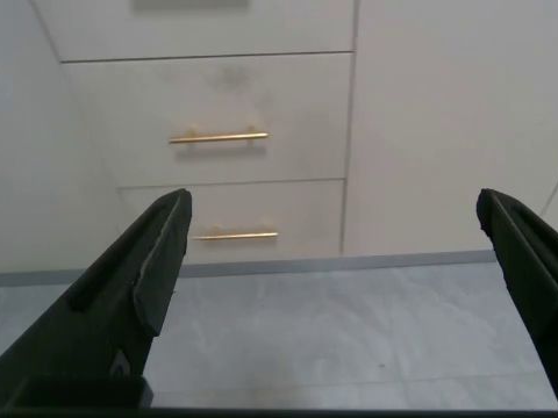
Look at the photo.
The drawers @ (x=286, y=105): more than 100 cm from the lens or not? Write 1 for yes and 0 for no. 0
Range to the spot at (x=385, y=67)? ~56.2 cm
